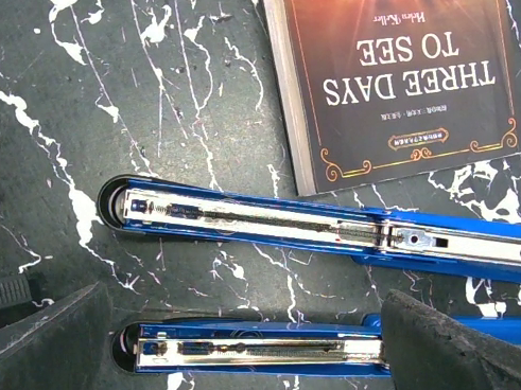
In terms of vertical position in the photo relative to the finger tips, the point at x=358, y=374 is further down.
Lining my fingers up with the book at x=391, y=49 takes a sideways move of 7.9 cm to the right.
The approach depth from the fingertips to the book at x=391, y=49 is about 15.7 cm.
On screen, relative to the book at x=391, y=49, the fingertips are lower.
